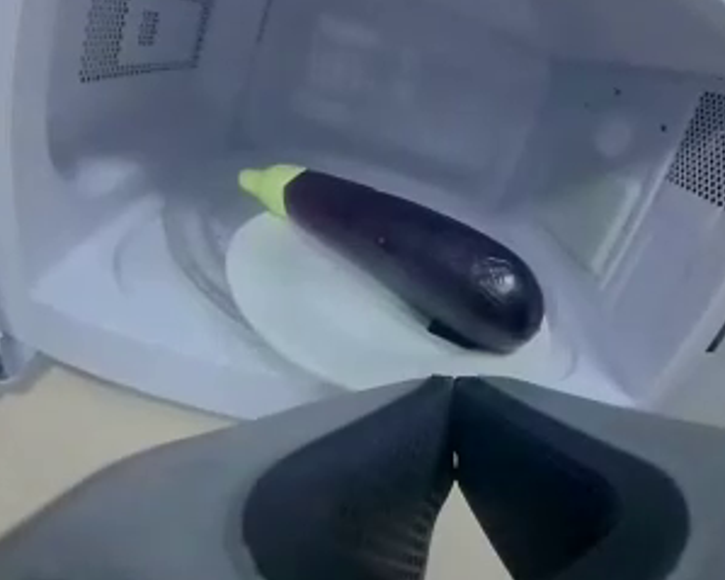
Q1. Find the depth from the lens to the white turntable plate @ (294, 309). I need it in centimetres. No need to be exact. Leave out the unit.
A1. 16

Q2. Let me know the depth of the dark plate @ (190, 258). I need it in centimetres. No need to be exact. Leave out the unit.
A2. no dark plate in this image

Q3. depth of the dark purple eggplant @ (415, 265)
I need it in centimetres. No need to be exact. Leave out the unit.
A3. 14

